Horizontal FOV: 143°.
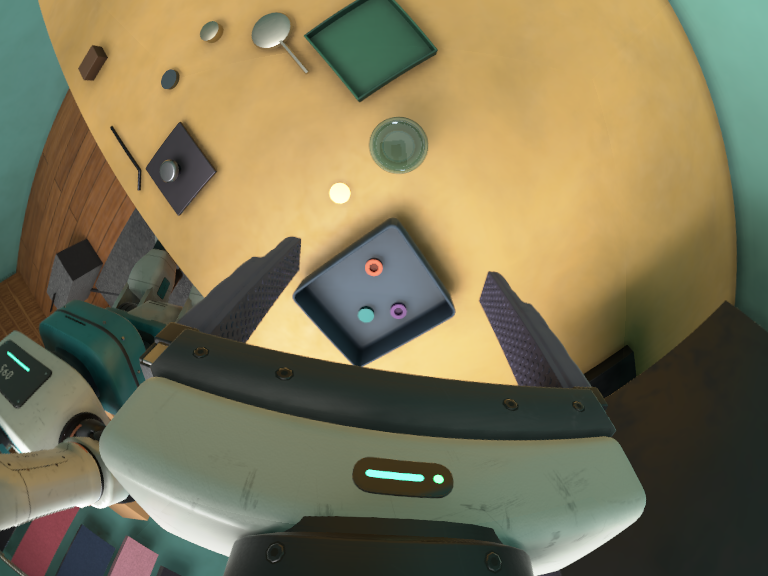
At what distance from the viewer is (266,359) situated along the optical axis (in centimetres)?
7.4

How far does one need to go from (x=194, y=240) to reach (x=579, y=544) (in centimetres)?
50.0

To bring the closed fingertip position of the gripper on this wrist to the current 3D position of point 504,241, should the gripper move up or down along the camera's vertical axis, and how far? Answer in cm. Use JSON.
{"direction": "up", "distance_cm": 4.9}

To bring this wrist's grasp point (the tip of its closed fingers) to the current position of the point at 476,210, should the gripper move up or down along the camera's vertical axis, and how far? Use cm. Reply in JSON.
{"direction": "up", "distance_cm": 8.5}

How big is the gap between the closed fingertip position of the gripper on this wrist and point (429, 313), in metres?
0.22

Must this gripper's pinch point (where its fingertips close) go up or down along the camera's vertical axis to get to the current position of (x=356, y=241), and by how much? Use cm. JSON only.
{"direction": "up", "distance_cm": 4.5}

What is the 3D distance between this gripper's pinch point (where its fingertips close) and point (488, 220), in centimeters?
22.1

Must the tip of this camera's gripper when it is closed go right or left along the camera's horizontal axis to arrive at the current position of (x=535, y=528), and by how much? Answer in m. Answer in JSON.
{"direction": "right", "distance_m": 0.022}

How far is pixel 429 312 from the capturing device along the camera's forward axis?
0.42 meters

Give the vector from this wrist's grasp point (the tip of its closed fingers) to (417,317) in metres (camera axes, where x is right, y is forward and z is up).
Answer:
(0.040, 0.217, -0.053)

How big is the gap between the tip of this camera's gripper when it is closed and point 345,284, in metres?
0.21

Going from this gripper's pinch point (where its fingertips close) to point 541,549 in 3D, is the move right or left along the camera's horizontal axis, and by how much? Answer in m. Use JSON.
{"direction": "right", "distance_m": 0.025}

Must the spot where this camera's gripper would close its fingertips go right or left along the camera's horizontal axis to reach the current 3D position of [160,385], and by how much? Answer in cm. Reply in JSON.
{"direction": "left", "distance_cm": 5.8}

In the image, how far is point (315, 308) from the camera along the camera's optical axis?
0.41 meters

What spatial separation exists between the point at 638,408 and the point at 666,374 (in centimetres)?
5.2

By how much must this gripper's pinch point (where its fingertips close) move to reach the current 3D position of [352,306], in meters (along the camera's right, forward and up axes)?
(-0.050, 0.216, -0.038)

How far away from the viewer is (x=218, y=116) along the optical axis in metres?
0.32

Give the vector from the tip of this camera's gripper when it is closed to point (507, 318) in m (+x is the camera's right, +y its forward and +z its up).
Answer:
(0.062, -0.046, -0.029)

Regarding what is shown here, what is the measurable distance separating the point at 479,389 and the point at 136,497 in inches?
3.58

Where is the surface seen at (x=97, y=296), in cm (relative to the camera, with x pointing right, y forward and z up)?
(-199.7, 149.3, -5.9)
